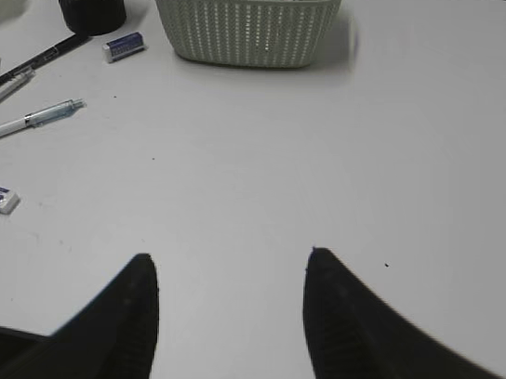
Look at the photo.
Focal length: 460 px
(1) Relative to the hand, does the basket at (248, 24) fall on the left or right?
Solution: right
(2) What distance along the pointing axis separates the jaws from the basket at (248, 24) (cm)? Number only.
Solution: 41.0
